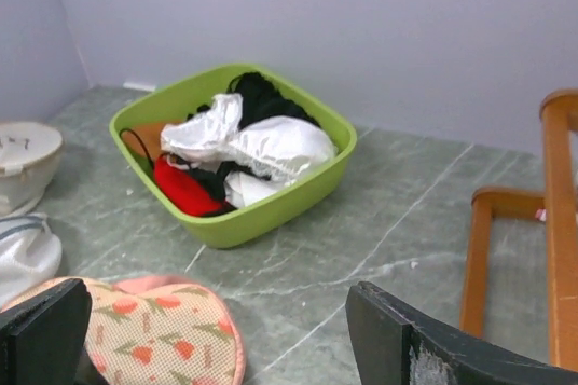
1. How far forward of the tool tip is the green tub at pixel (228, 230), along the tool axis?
29.2 cm
